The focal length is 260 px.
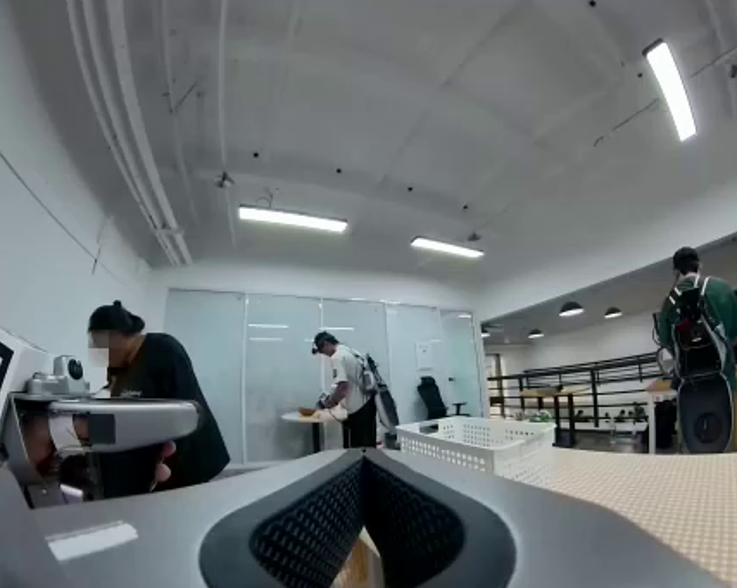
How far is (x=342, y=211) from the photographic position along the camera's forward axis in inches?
149.44

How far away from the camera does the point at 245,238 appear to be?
363.3 centimetres

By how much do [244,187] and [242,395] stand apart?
2.690m

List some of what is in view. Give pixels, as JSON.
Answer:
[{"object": "basket", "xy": [478, 445]}]

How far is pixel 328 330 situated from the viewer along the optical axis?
371.3 centimetres

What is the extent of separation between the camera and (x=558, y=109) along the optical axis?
2.218 metres

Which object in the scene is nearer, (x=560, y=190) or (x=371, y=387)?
(x=371, y=387)

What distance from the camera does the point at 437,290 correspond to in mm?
4752

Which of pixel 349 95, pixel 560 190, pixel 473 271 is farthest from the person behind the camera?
pixel 473 271

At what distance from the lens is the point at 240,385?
2.989 metres

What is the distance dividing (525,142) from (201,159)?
12.906 ft

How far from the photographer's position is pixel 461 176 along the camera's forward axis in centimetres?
338.7

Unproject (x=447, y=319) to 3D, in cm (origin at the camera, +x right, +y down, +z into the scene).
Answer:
(146.0, 46.6, 465.4)

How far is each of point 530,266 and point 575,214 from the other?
109.1cm

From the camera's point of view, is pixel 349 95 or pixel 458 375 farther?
pixel 458 375

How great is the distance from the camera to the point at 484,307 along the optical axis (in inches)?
190.55

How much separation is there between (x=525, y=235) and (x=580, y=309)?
6.224 feet

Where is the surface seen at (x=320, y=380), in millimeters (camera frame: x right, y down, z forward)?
(-667, 1183, 3422)
